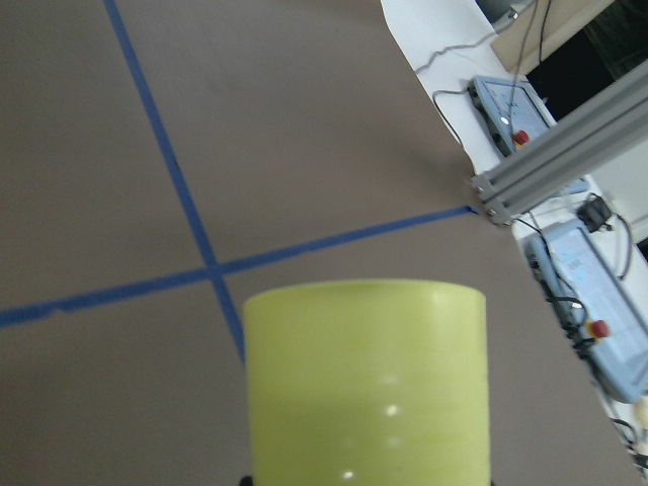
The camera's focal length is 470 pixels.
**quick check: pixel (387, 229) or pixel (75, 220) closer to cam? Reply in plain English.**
Pixel (75, 220), I think.

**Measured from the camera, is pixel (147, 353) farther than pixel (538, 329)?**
Nope.

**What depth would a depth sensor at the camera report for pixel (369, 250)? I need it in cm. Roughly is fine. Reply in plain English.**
44 cm or so.

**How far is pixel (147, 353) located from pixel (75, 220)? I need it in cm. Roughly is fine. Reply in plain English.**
It comes to 10 cm.

